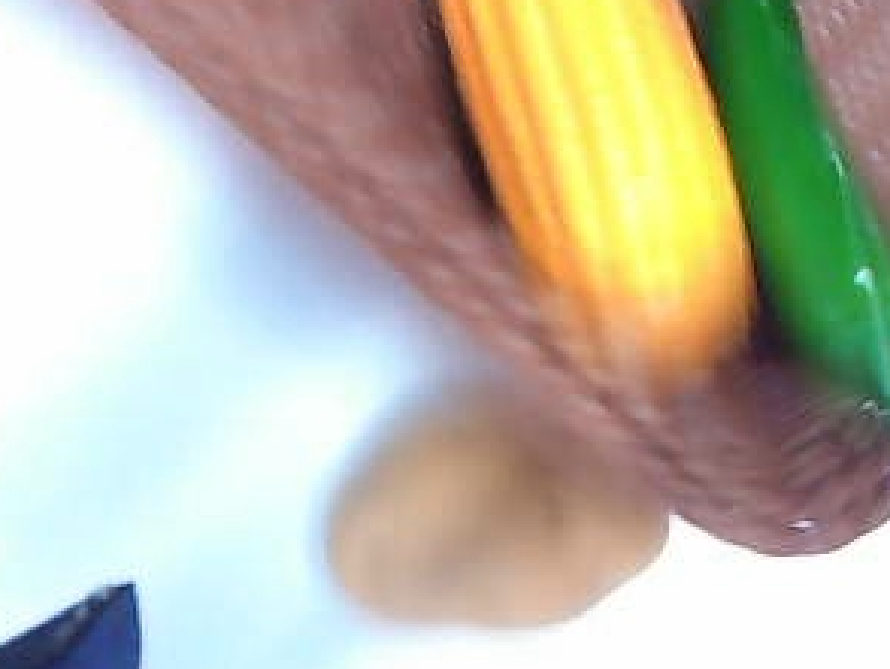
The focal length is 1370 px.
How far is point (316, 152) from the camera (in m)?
0.267
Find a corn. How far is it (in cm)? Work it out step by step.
Position in the image: (591, 104)
Edges: (461, 85), (678, 10)
Apparent span = √((678 - 461)² + (85 - 10)²) = 230 px
Physical span ≈ 5.1 cm
Distance = focal length × physical span / apparent span = 1370 × 5.1 / 230 = 30.4 cm
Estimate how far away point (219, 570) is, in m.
0.377
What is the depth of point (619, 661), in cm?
37.8
